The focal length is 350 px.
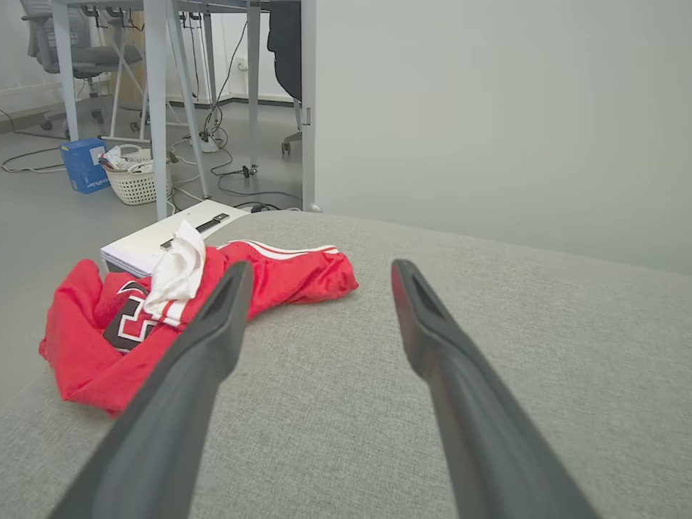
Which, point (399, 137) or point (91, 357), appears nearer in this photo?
point (91, 357)

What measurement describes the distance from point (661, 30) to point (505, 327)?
1.596 feet

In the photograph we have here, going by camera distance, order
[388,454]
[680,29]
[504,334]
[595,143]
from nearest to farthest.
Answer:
[388,454]
[504,334]
[680,29]
[595,143]

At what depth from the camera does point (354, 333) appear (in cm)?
30.7

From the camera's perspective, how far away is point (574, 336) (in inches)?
12.57

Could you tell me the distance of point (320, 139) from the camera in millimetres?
723

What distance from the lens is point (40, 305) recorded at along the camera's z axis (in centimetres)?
82.0

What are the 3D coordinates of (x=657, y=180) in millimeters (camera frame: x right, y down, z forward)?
(480, -122, 572)

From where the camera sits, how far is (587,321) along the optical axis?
13.27 inches

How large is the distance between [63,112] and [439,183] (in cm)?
268.1

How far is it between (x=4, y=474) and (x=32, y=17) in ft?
7.598

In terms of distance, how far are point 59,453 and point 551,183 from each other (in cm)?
72.7

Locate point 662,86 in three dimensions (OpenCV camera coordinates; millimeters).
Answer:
(442, -242, 509)

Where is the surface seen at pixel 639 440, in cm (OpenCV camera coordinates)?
(19.1, 11.8, 24.4)

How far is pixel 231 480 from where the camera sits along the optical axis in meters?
0.210

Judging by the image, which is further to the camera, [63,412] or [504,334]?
[504,334]

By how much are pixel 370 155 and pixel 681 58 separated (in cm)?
46.5

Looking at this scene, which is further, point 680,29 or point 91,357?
point 680,29

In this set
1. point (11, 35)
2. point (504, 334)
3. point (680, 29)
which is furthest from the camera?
point (11, 35)

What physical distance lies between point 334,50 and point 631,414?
0.645 meters

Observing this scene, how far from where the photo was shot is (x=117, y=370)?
22.1cm

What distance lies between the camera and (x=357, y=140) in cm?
69.8

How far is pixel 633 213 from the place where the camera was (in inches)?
23.90
